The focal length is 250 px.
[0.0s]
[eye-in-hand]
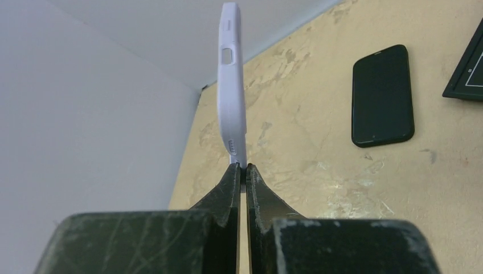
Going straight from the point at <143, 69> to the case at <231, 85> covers 791 mm.
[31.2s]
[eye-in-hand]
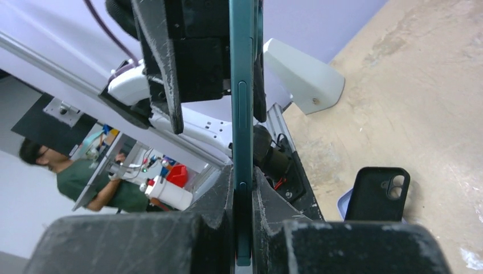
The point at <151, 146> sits 1086 mm from the camera.
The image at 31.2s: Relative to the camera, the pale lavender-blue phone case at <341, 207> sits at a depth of 407 mm.
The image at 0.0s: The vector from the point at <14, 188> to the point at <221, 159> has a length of 462 mm.
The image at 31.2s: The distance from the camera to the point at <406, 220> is 319 mm.
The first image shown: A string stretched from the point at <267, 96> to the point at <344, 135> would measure 234 mm.
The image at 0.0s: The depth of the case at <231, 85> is 121 mm.
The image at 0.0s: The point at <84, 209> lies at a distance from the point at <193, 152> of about 309 mm.
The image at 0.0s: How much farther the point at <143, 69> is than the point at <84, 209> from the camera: 190 mm.
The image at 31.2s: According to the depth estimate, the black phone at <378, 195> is 351 mm from the camera.
